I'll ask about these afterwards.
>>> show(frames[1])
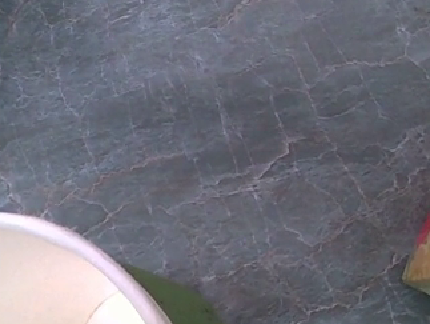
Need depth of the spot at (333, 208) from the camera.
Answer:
It's 19.8 centimeters away.
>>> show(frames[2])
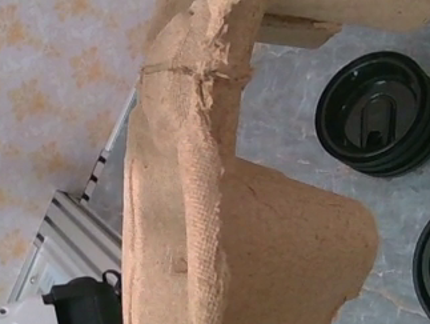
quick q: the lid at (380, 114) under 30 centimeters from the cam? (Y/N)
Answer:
N.
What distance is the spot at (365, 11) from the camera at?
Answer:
The spot at (365, 11) sits about 10.8 centimeters away.
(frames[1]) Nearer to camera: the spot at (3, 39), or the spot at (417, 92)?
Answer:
The spot at (417, 92) is closer.
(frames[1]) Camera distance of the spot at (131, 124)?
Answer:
21.9 centimeters from the camera.
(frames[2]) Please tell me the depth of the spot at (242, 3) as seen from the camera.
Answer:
About 8.4 centimeters from the camera.
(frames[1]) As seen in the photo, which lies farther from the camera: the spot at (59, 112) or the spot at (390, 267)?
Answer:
The spot at (59, 112), it's more distant.
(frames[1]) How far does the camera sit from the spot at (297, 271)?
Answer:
I'd say 19.4 centimeters.
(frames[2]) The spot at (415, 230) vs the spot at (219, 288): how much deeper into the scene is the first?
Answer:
Close to 33.6 centimeters.
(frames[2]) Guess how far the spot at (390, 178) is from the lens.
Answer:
About 43.6 centimeters.
